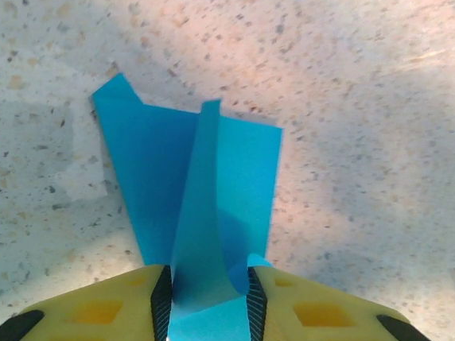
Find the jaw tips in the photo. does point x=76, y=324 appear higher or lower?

Lower.

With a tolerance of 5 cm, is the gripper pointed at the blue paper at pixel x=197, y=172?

Yes.

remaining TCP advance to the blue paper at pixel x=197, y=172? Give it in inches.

0.5 in.

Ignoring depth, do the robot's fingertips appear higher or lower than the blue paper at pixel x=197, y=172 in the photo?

Lower.

